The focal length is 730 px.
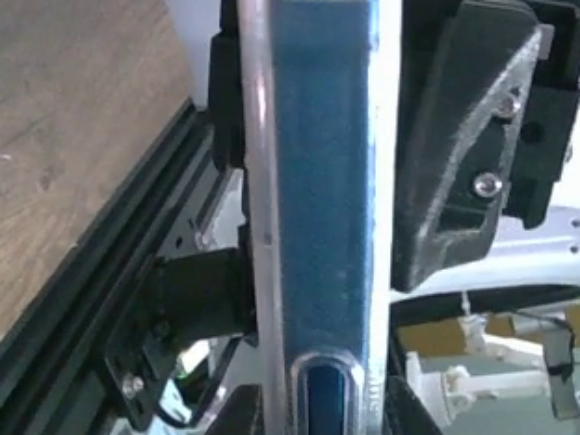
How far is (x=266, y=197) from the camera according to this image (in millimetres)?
61

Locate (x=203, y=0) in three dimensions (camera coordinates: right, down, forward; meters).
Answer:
(-0.089, -0.225, 0.743)

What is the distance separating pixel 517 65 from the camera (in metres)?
0.160

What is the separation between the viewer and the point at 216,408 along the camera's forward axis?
0.601m

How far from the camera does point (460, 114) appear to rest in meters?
0.145

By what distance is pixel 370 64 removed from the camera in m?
0.055

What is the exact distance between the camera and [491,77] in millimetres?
152

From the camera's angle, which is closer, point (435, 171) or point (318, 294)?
point (318, 294)

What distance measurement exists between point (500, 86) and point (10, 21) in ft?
1.217

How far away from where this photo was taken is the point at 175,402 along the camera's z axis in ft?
1.799

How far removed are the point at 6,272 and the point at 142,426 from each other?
0.149 metres

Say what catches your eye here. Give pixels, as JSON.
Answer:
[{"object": "clear case", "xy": [255, 77]}]

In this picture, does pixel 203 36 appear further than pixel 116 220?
Yes

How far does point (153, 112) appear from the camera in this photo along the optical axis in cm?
62.5

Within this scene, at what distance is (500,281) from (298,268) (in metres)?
0.455

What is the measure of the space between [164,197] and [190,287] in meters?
0.113

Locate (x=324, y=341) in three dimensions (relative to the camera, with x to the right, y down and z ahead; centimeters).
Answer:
(0.3, 1.1, 6.7)

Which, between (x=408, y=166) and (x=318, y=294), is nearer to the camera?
(x=318, y=294)
